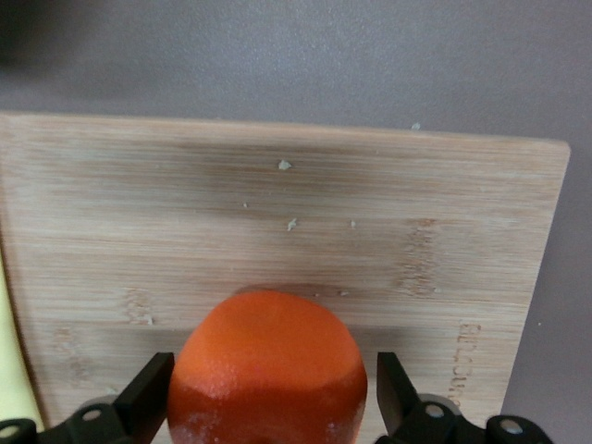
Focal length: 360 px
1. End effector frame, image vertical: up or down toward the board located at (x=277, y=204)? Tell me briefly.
Up, in its own frame.
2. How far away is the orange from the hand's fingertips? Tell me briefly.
2 inches.
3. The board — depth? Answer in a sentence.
The depth is 6 inches.
